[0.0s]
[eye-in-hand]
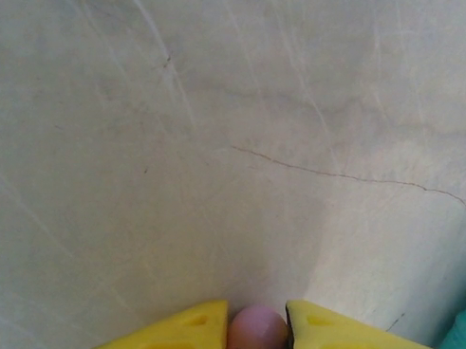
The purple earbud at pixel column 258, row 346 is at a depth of 8 cm.
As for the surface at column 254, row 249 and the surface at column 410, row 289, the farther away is the surface at column 410, row 289.
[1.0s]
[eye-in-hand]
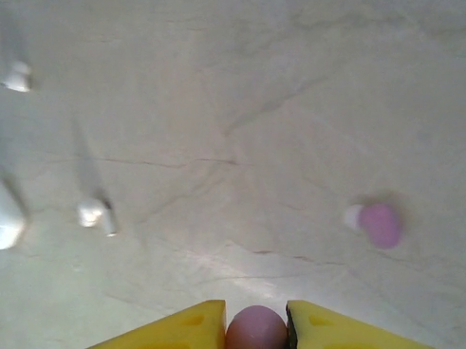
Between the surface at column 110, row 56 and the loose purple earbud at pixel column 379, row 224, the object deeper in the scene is the surface at column 110, row 56.
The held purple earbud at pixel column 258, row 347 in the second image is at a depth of 8 cm.
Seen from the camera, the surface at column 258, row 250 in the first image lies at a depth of 9 cm.
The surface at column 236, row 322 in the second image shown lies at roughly 9 cm from the camera.
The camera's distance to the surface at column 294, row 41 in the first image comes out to 7 cm.
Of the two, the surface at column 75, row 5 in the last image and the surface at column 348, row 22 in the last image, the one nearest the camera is the surface at column 348, row 22 in the last image.
